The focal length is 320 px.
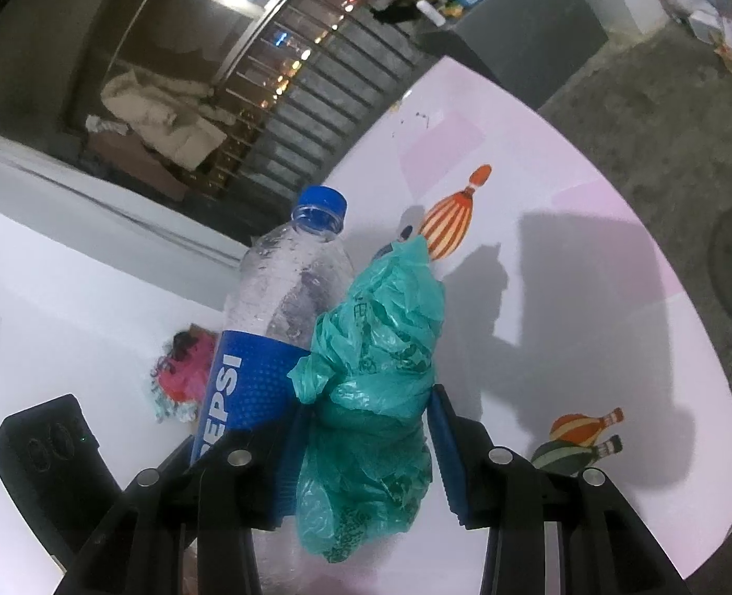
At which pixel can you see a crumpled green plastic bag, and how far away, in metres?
(370, 382), 0.108 metres

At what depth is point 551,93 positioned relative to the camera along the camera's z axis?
0.78 metres

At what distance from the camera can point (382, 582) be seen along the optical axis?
6.22 inches

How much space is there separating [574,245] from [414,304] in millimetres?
118

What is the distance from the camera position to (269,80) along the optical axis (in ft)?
6.05

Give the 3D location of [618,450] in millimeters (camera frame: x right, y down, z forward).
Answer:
(114, 66, 100)

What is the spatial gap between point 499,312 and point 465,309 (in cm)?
2.7

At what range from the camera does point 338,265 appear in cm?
17.4

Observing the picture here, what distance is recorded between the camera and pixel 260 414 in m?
0.13

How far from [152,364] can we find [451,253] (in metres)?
1.73

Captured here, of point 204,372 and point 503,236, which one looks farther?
point 204,372

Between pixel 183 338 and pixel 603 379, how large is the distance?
157.8 cm

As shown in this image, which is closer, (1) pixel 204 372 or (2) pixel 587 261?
(2) pixel 587 261

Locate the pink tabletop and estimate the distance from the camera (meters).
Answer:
(547,299), 0.161 meters

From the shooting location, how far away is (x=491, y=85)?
0.905ft

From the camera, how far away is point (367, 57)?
1805 mm

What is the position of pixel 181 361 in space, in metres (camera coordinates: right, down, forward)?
(-0.835, 0.275, 1.265)

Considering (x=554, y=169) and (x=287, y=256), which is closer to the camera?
(x=287, y=256)

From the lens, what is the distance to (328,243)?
176 millimetres
